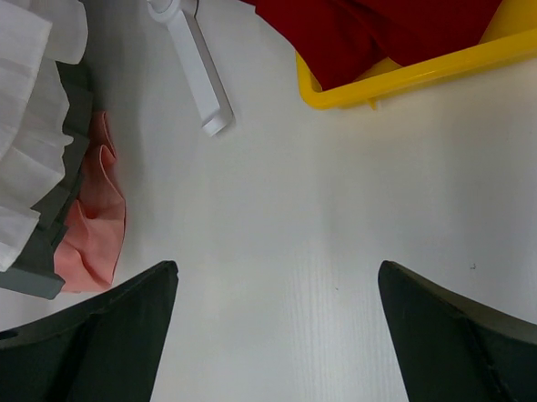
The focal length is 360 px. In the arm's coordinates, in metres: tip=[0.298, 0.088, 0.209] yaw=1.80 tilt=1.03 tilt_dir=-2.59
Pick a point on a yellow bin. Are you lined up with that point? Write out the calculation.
Yellow bin: at (517, 17)
Where the gripper would land, going straight down: (382, 257)
Error right in the picture ≈ 0.112 m
Error up in the picture ≈ 0.185 m
Picture right, in the arm's axes = (cos(yaw), sin(yaw)) = (cos(1.80), sin(1.80)) = (-0.227, 0.974)
Picture up, in the arm's axes = (-sin(yaw), cos(yaw)) = (-0.974, -0.227)
Move = error right · picture right + error up · picture up = 0.112 · (-0.227, 0.974) + 0.185 · (-0.974, -0.227) = (-0.206, 0.067) m
New position = tip + move = (0.298, 0.088) + (-0.206, 0.067) = (0.092, 0.155) m
Length of the move = √((-0.206)² + 0.067²) = 0.217 m
Lined up (within 0.02 m)? 0.217 ≥ 0.02, so no
